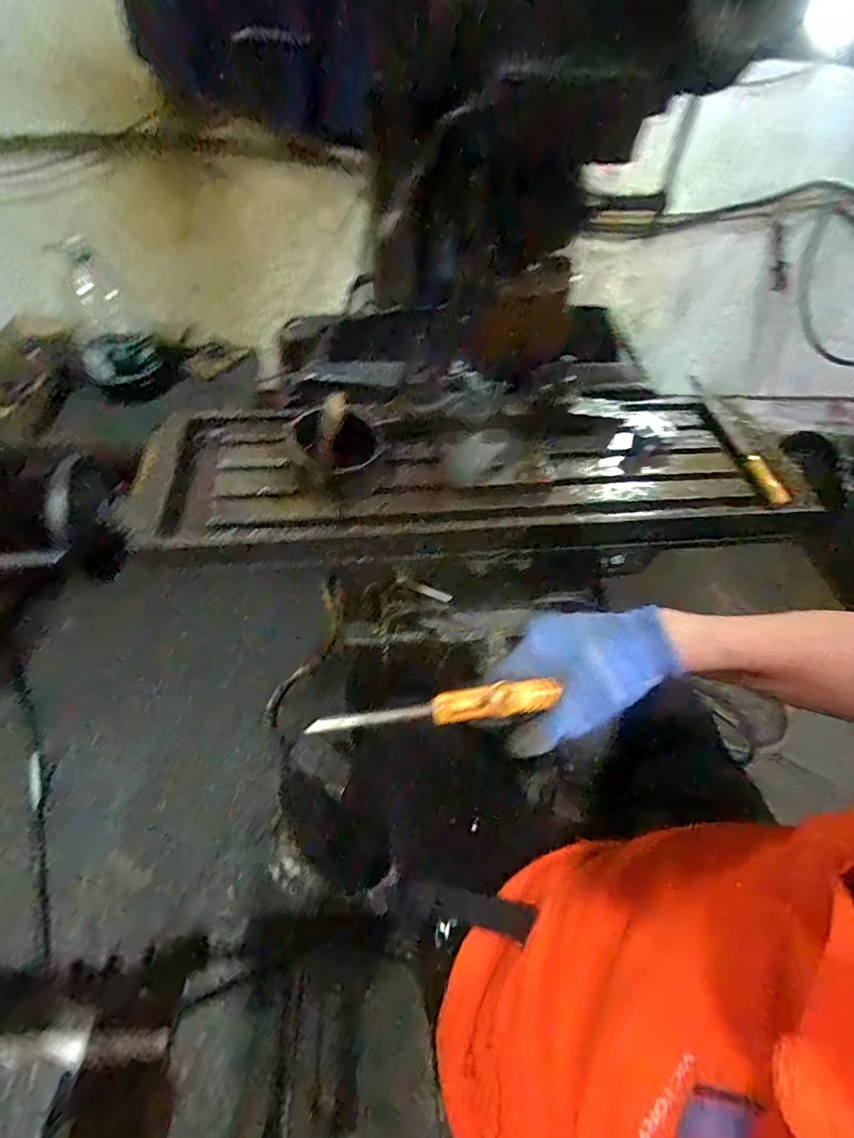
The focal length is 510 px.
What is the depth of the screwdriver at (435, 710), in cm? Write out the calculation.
Opposite edges: (320, 718), (562, 695)
Real span parallel to the image plane ~ 14.8 cm
Apparent span = sqrt((562 - 320)**2 + (718 - 695)**2) = 243 px
Depth = focal length * real span / apparent span = 510 * 14.8 / 243 = 31.1 cm
